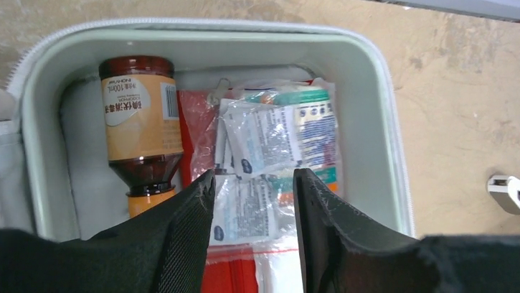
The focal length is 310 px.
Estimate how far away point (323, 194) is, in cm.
11.2
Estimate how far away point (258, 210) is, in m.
0.223
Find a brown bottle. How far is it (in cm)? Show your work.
Position in the image: (138, 82)
Opposite edges: (107, 138), (179, 131)
Size in pixels = √((179 − 107)² + (138 − 131)²) = 72 px
Physical size ≈ 4.1 cm
Distance from the camera = focal length × physical size / size in pixels = 310 × 4.1 / 72 = 17.7 cm
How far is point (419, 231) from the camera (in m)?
0.360
